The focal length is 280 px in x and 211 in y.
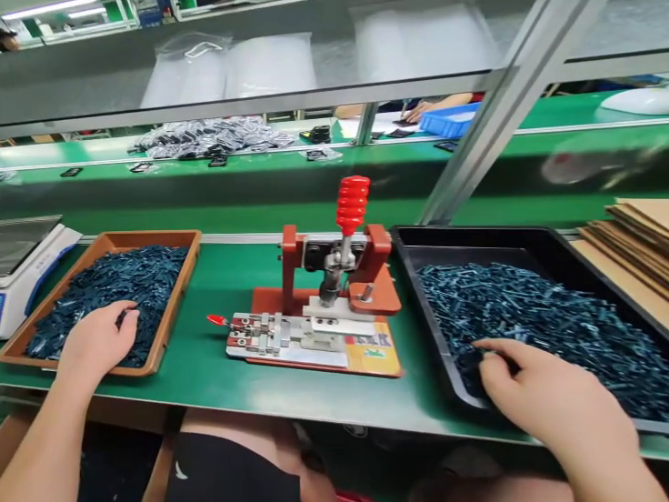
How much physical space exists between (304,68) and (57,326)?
2.206 feet

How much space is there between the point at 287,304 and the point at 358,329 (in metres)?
0.109

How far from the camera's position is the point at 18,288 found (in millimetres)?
362

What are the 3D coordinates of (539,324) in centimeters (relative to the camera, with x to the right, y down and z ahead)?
(24.9, 12.6, 51.2)

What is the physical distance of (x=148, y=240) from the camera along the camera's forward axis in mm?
560

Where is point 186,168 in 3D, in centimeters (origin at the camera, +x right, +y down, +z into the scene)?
(-56.6, -44.5, 100.8)

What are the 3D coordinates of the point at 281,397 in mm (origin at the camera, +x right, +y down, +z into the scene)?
(-71, 265, 402)

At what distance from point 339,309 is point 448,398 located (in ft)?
0.626

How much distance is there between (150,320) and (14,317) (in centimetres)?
26.6

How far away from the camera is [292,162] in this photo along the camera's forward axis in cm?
102.5

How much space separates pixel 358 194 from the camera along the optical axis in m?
0.243

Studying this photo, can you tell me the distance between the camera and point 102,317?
0.303 m

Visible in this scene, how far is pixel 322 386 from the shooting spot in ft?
1.378

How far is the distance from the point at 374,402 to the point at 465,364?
0.135 m

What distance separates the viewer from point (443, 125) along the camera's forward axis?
3.814ft

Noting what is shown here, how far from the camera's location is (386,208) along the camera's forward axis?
1862mm

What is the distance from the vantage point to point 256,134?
110.9 cm
